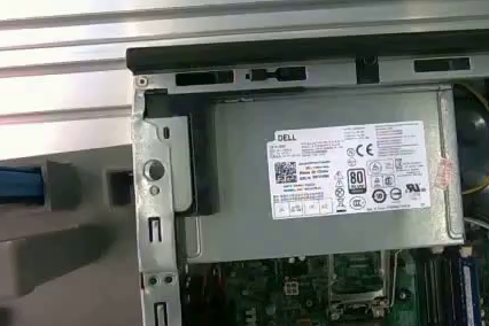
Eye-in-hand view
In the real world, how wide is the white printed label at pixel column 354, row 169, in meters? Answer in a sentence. The white printed label at pixel column 354, row 169 has a width of 0.041 m.
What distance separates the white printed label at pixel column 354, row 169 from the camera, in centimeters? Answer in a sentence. The z-distance from the camera to the white printed label at pixel column 354, row 169 is 22.0 cm.
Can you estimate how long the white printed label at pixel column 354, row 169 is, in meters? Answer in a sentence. Measured end to end, the white printed label at pixel column 354, row 169 is approximately 0.077 m.
